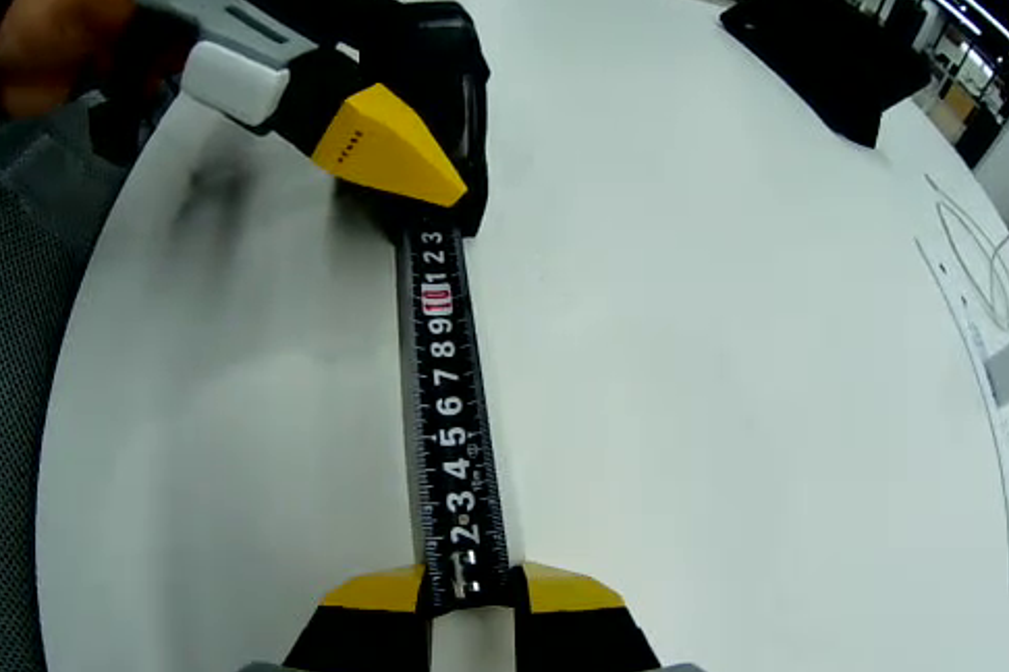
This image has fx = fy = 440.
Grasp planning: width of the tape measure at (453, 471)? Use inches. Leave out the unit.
0.9
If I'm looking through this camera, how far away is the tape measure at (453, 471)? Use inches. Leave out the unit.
4.8
